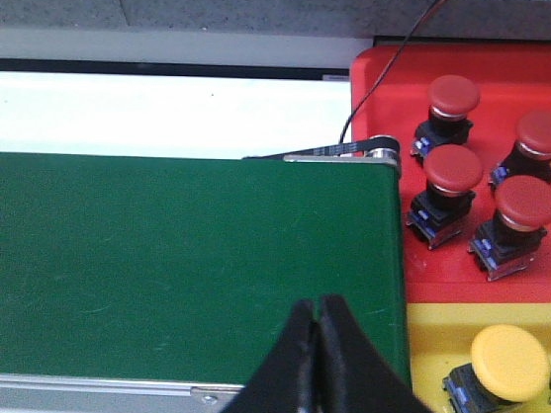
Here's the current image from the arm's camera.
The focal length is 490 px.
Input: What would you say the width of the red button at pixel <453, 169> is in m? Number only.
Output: 0.035
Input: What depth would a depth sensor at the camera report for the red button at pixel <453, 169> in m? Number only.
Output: 0.313
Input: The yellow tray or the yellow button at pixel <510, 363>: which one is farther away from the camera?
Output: yellow tray
